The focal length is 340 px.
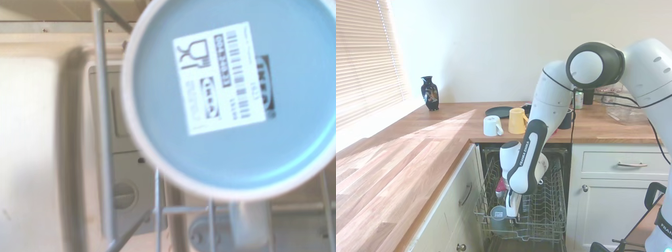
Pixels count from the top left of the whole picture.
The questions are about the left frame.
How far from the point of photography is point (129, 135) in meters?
0.402

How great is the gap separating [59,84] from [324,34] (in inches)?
13.28

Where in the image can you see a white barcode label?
(221, 77)

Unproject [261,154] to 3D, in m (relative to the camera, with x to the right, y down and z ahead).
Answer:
(0.030, 0.009, 0.112)

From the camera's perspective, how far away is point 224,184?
4.41 inches

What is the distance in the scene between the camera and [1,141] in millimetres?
395

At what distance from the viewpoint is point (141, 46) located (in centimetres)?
11.7

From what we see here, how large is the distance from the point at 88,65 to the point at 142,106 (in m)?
0.330

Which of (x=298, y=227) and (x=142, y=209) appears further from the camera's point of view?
(x=142, y=209)

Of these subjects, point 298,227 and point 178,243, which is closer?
point 298,227

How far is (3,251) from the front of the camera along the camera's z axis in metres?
0.393

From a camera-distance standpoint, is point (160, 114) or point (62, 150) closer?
point (160, 114)

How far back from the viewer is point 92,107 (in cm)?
42.0

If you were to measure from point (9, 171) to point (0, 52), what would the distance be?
136mm

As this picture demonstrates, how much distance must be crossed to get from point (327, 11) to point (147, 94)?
0.062 meters

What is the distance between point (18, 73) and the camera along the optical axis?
0.397 metres

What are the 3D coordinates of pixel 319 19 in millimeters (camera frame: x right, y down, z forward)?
(47, -33, 107)

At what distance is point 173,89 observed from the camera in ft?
0.385
